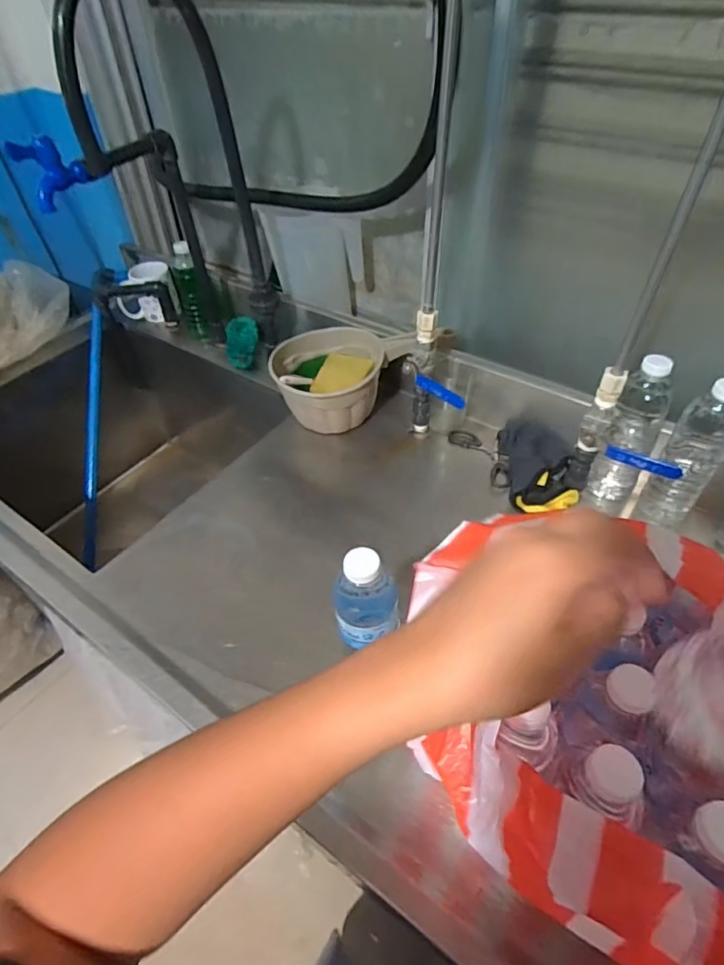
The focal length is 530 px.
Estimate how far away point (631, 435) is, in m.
0.647
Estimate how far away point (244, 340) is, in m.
0.966
